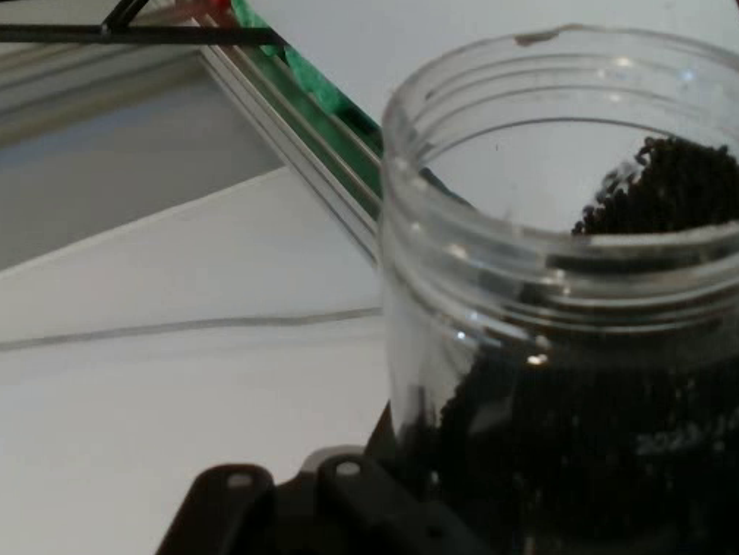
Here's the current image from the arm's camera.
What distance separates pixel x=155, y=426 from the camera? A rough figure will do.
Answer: approx. 72 centimetres
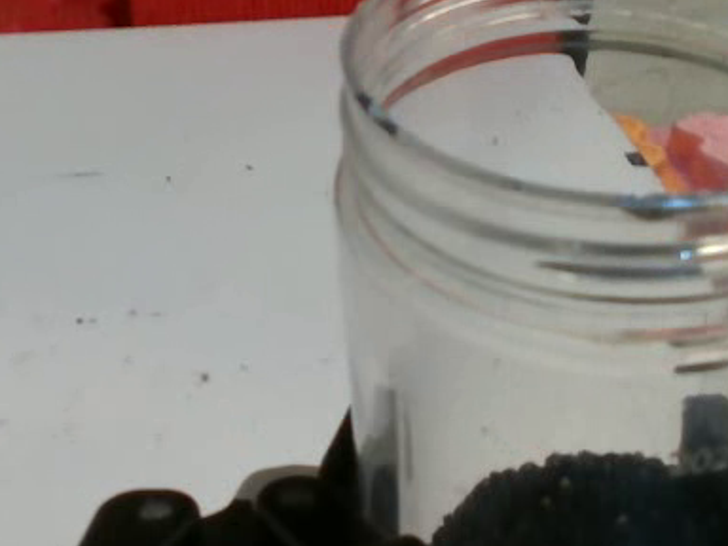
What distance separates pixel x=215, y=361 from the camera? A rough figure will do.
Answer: approx. 49 centimetres
